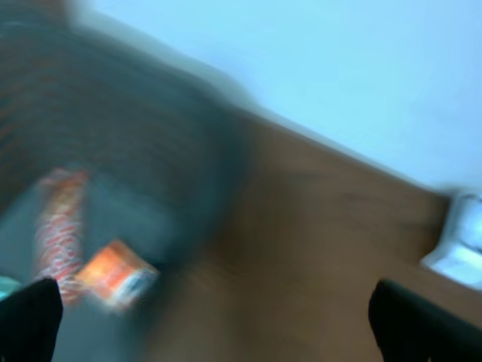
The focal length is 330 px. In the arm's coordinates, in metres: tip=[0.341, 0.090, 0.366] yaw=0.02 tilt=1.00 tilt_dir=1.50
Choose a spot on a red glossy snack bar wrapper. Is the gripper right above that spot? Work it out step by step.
Red glossy snack bar wrapper: at (60, 224)
Going straight down, the gripper lands at: (167, 355)
Error right in the image ≈ -0.160 m
Error up in the image ≈ 0.155 m
Image right, in the arm's axes = (cos(yaw), sin(yaw)) = (cos(0.02), sin(0.02)) = (1.000, 0.020)
Image up, in the arm's axes = (-sin(yaw), cos(yaw)) = (-0.020, 1.000)
Move = error right × image right + error up × image up = -0.160 × (1.000, 0.020) + 0.155 × (-0.020, 1.000) = (-0.163, 0.152) m
Target = tip + move = (0.341, 0.090) + (-0.163, 0.152) = (0.178, 0.242) m
Distance to move = √((-0.163)² + 0.152²) = 0.223 m
Lined up (within 0.02 m)? 0.223 ≥ 0.02, so no
